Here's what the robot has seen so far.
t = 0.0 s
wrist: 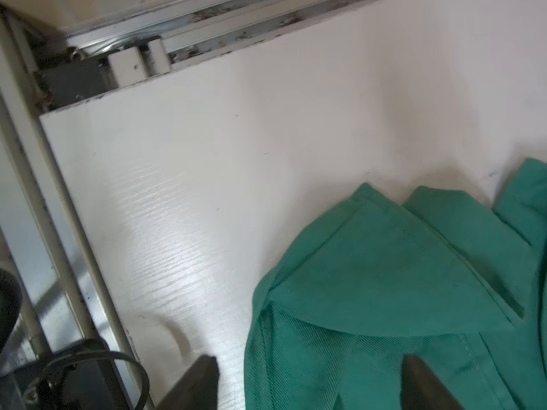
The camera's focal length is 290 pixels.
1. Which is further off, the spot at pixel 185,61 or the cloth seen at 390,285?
spot at pixel 185,61
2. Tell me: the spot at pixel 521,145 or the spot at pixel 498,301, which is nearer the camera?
spot at pixel 498,301
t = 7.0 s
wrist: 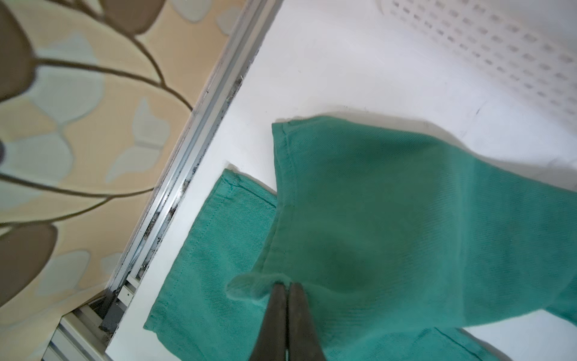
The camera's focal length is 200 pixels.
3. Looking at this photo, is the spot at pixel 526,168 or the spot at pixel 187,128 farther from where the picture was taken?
spot at pixel 187,128
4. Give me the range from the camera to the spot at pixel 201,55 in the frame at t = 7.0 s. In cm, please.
25.7
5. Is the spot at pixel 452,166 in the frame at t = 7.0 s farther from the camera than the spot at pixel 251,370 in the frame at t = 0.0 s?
Nope.
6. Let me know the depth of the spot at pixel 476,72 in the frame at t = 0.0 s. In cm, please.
21.0
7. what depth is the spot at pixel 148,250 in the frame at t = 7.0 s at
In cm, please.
27.5
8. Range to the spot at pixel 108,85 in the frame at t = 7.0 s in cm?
18.5
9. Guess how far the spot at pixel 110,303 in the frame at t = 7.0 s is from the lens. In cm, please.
32.6
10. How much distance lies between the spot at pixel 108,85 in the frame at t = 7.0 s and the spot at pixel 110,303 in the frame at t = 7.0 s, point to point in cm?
32.8
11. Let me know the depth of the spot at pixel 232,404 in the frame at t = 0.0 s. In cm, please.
21.2
